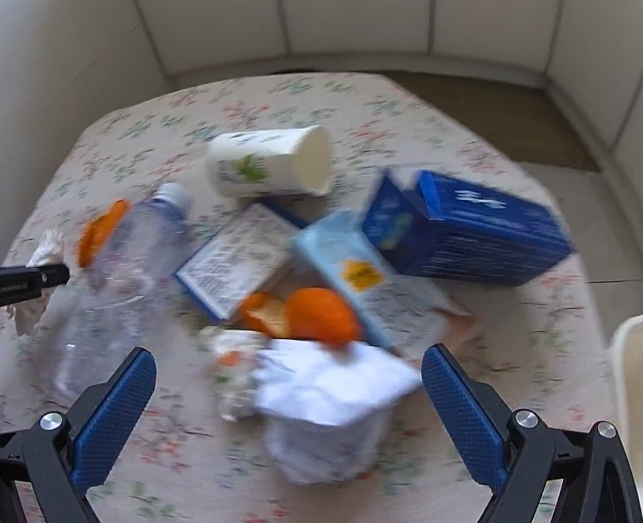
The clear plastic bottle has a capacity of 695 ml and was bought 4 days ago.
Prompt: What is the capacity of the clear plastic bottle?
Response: 695 ml

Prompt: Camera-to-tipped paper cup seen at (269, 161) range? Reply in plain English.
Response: The depth is 202 millimeters.

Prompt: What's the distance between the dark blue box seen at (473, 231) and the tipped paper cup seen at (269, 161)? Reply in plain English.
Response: Roughly 128 millimeters in a straight line.

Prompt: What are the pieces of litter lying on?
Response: A floral-patterned cloth or cover

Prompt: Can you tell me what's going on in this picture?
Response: A gripper reaches over a round surface with a floral cover, where empty boxes, a clear plastic bottle, a paper cup, orange peel and crumpled paper are scattered.

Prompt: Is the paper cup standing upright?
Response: No, it's on its side.

